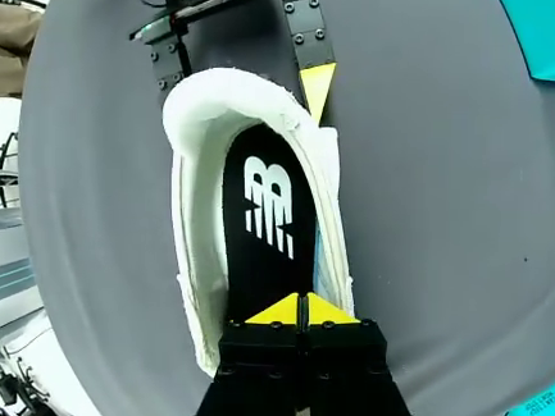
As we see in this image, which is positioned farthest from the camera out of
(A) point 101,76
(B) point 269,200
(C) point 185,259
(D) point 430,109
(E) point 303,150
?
(A) point 101,76

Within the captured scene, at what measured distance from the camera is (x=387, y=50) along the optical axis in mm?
168

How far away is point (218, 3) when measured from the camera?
0.13m

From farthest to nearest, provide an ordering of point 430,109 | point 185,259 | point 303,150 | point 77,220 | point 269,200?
point 77,220 → point 430,109 → point 269,200 → point 185,259 → point 303,150

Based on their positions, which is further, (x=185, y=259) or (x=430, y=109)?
(x=430, y=109)

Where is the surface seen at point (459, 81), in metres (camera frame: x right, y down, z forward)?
(0.141, -0.100, 0.159)

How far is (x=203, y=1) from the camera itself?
118 millimetres

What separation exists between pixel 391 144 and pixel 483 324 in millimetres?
186

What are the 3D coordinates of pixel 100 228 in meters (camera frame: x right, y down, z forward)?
(-0.182, 0.023, 0.233)

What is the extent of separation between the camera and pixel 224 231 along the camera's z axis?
146 millimetres

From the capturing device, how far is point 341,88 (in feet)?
0.58

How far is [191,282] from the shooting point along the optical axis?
12.1cm

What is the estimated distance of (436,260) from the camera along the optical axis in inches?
7.01

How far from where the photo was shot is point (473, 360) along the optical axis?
178mm

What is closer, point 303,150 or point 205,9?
point 303,150

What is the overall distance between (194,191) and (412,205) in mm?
148

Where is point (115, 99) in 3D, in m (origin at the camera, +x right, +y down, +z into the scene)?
(-0.162, -0.104, 0.216)

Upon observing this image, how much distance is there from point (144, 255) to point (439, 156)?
0.26 meters

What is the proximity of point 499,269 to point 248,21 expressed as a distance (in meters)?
0.30

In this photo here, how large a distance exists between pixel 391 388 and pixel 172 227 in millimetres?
199

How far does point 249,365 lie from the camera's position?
7.6cm

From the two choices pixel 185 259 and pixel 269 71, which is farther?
pixel 269 71

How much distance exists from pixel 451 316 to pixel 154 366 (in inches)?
12.03
